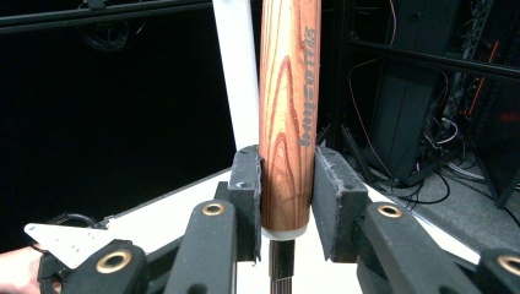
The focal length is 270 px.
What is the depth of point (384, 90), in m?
1.337
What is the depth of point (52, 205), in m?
1.030
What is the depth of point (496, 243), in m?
1.188
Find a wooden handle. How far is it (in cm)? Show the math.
Pixel: (291, 16)
Edges: (261, 114), (317, 116)
Apparent size = sqrt((317 - 261)^2 + (116 - 114)^2) = 56 px
True size: about 1.9 cm
Distance = focal length * true size / apparent size = 270 * 1.9 / 56 = 9.2 cm
